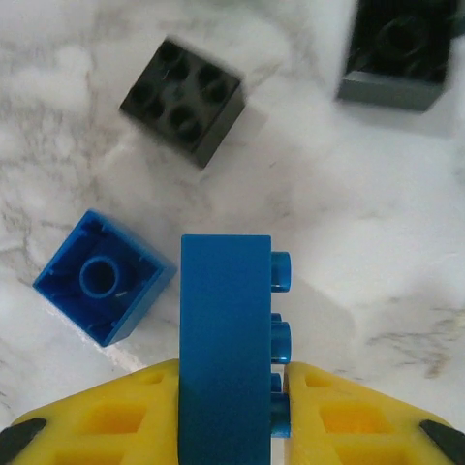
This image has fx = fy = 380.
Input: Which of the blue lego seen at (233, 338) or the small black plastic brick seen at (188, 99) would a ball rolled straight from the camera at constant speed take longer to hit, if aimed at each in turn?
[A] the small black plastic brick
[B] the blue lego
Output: [A] the small black plastic brick
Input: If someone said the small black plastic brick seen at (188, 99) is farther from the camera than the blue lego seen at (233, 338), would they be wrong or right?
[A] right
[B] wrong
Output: [A] right
